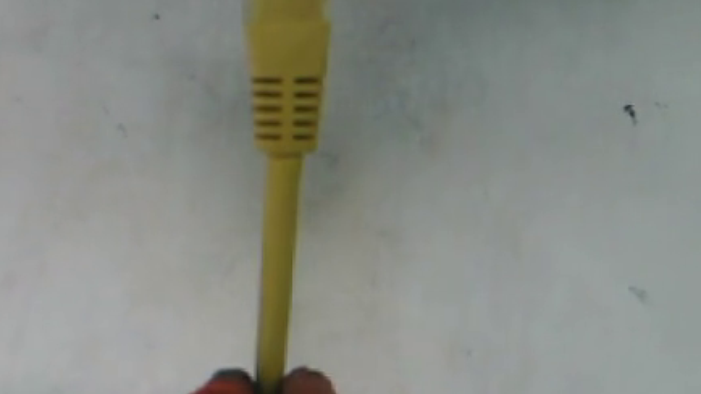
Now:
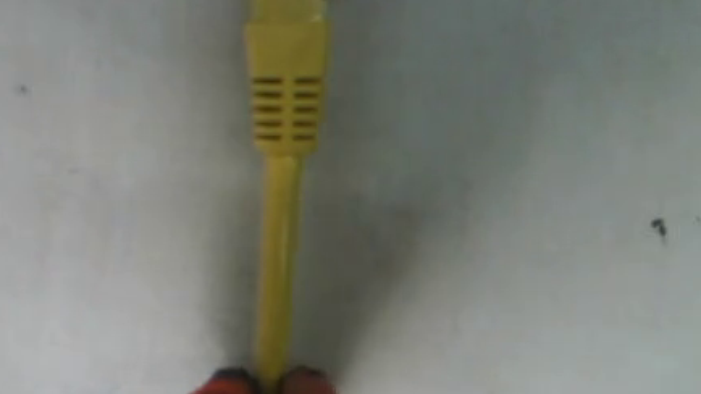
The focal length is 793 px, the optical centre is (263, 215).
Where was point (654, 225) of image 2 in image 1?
[626, 110]
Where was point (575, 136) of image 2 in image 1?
[560, 44]
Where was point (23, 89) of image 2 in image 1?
[154, 17]
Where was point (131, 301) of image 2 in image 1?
[234, 178]
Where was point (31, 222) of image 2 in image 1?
[158, 117]
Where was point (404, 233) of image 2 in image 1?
[440, 120]
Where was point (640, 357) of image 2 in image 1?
[627, 213]
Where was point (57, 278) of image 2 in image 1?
[177, 161]
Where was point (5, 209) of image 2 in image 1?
[139, 107]
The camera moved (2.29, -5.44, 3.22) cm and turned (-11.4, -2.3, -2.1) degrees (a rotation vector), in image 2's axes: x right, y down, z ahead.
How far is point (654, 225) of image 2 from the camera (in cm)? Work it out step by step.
Same point in image 1: (626, 110)
Lens distortion: small
Without the rotation = (626, 110) rotated by (11.4, 2.3, 2.1) degrees = (690, -46)
Parallax in y = -46 − 225 = -271 px
Pixels from centre = -46 − 215 = -261 px
Depth = (focal length × move down − pixels from centre × move ahead) ÷ parallax = (793 × (-5.44) − (-261) × 3.22) ÷ (-271) = (-4313.92 − (-840.42)) ÷ (-271) = -3473.5 ÷ (-271) = 12.8 cm
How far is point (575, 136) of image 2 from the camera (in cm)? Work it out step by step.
Same point in image 1: (560, 44)
Lens distortion: small
Without the rotation = (560, 44) rotated by (11.4, 2.3, 2.1) degrees = (628, -123)
Parallax in y = -123 − 136 = -259 px
Pixels from centre = -123 − 215 = -338 px
Depth = (focal length × move down − pixels from centre × move ahead) ÷ parallax = (793 × (-5.44) − (-338) × 3.22) ÷ (-259) = (-4313.92 − (-1088.36)) ÷ (-259) = -3225.56 ÷ (-259) = 12.5 cm
